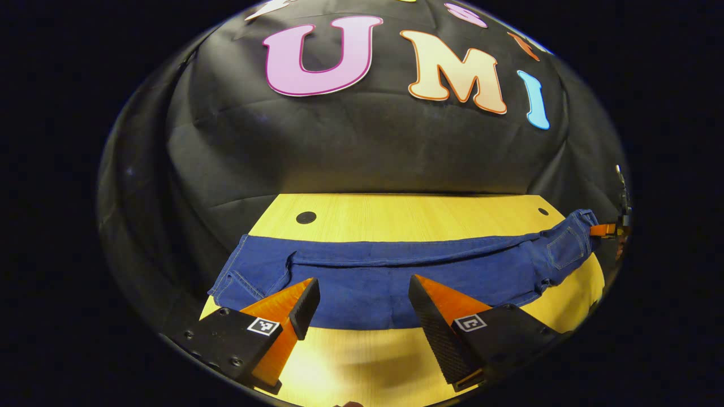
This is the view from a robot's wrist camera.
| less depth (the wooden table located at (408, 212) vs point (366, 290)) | Point (366, 290) |
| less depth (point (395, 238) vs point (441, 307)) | Point (441, 307) |
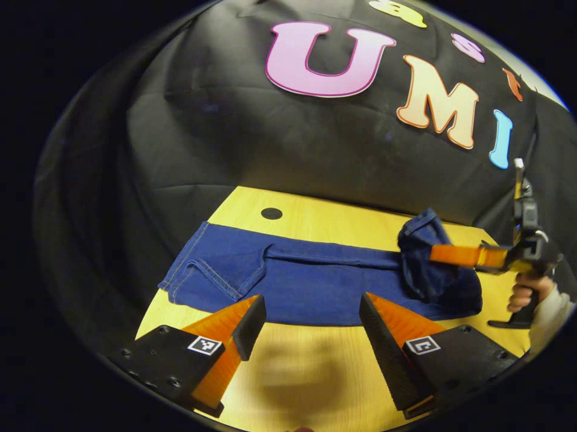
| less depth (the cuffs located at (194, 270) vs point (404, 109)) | The cuffs located at (194, 270) |
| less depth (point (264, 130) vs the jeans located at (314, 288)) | The jeans located at (314, 288) |
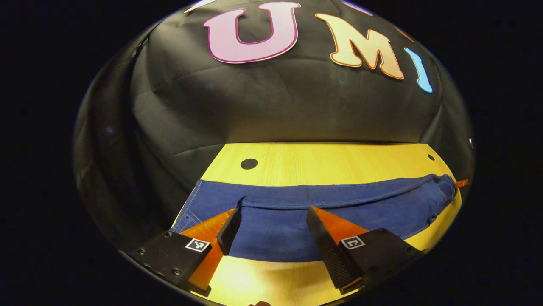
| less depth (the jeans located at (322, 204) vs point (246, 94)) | The jeans located at (322, 204) |
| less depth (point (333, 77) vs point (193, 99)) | Point (333, 77) |
